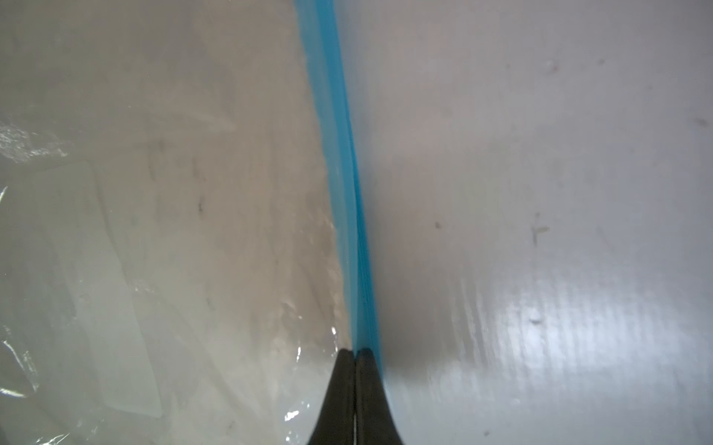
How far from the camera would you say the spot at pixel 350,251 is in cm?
9.2
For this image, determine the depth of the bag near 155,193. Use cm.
11.5
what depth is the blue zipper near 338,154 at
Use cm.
8.6
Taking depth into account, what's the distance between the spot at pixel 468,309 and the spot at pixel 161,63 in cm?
14.7
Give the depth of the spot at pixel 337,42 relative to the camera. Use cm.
7.9
